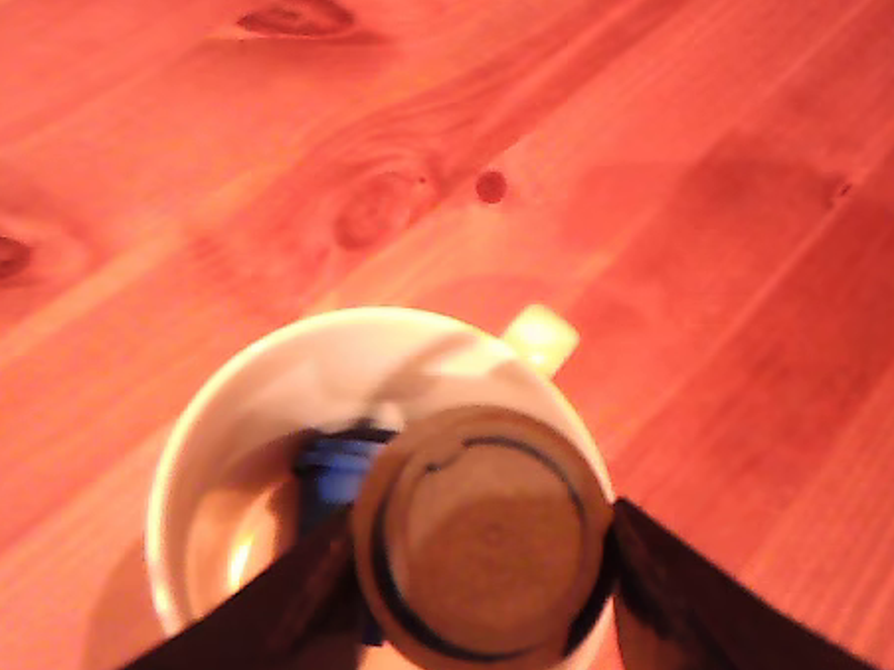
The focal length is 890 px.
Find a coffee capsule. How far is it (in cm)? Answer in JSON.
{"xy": [485, 534], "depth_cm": 11.4}
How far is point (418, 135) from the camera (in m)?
0.295
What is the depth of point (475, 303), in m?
0.272
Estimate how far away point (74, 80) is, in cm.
27.6
